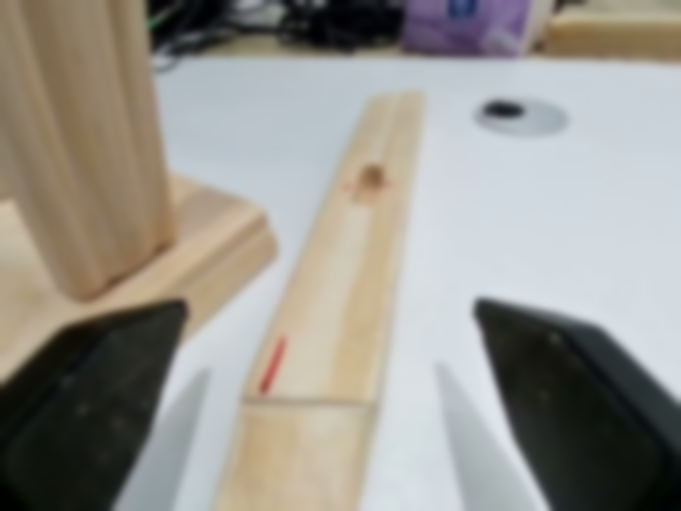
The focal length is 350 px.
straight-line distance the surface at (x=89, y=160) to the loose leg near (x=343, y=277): 7.9 cm.
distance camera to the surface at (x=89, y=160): 9.6 cm.
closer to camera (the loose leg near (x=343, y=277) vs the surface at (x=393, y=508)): The surface at (x=393, y=508).
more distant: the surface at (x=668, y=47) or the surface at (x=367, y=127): The surface at (x=668, y=47).
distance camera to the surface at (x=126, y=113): 10.1 cm.
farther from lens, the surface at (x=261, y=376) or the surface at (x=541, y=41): The surface at (x=541, y=41).
